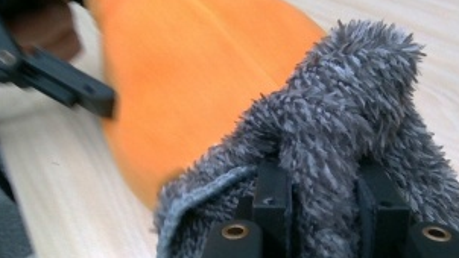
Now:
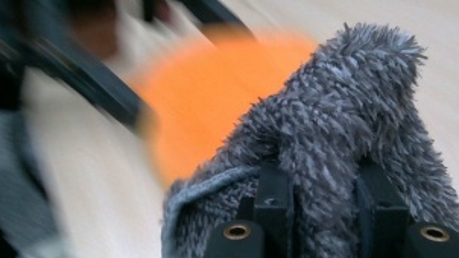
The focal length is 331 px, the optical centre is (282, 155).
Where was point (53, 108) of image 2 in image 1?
[16, 121]
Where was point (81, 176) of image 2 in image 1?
[47, 186]
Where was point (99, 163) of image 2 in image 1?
[66, 170]
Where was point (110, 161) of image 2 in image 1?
[77, 167]
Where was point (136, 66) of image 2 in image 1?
[100, 67]
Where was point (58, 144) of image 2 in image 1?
[22, 157]
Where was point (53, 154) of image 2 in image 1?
[18, 167]
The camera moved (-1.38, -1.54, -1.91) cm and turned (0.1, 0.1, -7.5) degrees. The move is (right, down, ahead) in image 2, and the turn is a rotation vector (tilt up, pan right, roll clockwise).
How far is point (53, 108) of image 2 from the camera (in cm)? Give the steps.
Same point in image 1: (16, 121)
Lens distortion: small
With the camera's turn undone = (16, 121) rotated by (-0.1, -0.1, 7.5) degrees = (22, 87)
Disparity in x = 22 - 53 = -31 px
Pixels from centre = 22 - 282 = -260 px
Depth = (focal length * move right - pixels from centre * move ahead) / disparity = (331 * (-1.38) - (-260) * (-1.91)) / (-31) = (-456.78 - 496.6) / (-31) = -953.38 / (-31) = 30.8 cm
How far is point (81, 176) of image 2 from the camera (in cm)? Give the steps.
Same point in image 1: (47, 186)
Lens distortion: small
With the camera's turn undone = (47, 186) rotated by (-0.1, -0.1, 7.5) degrees = (44, 156)
Disparity in x = 44 - 81 = -37 px
Pixels from centre = 44 - 282 = -238 px
Depth = (focal length * move right - pixels from centre * move ahead) / disparity = (331 * (-1.38) - (-238) * (-1.91)) / (-37) = (-456.78 - 454.58) / (-37) = -911.36 / (-37) = 24.6 cm
